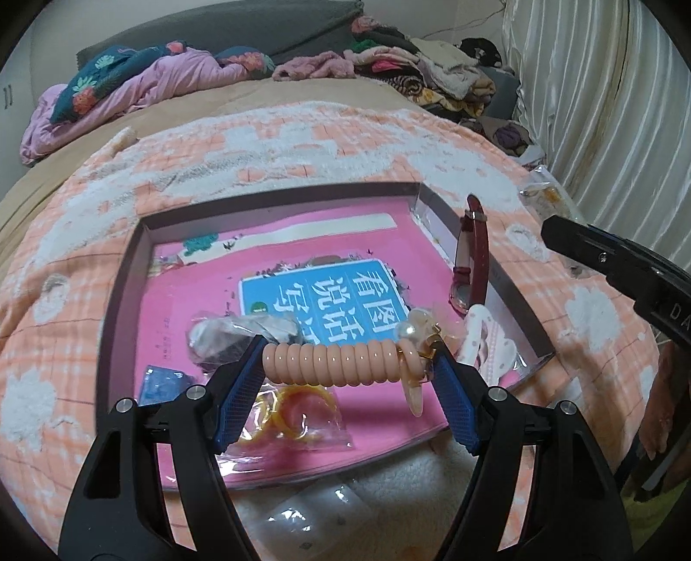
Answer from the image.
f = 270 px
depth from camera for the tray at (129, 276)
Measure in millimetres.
167
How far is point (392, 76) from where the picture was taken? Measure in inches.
46.8
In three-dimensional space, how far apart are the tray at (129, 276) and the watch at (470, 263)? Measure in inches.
11.3
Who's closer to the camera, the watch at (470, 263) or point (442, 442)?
point (442, 442)
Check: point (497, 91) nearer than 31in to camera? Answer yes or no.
no
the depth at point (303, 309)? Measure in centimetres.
19.3
